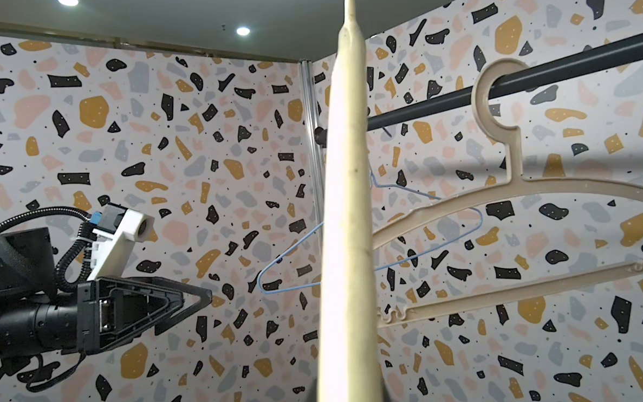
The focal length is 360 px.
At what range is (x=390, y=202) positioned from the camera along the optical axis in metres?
0.937

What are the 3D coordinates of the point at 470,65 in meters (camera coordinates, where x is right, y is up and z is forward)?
(0.317, 0.267, 0.738)

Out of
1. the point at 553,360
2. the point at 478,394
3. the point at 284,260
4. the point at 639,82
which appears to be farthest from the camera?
the point at 284,260

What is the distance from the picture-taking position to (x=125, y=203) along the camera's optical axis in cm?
81.8

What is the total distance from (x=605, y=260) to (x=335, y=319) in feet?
2.393

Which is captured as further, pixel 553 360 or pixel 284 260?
pixel 284 260

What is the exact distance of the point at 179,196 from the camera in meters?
0.886

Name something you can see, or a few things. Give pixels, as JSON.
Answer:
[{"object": "white hanger", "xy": [348, 259]}]

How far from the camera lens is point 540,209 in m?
0.669

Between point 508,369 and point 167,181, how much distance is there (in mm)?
850

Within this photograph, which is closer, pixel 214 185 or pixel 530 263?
pixel 530 263

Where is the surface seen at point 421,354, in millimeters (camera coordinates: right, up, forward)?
(258, -363, 925)

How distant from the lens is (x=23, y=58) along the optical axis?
2.361 feet

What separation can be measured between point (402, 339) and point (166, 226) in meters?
0.649

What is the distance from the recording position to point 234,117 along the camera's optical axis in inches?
38.32

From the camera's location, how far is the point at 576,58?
288 millimetres

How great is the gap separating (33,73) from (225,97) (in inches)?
14.90

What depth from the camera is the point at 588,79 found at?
587mm
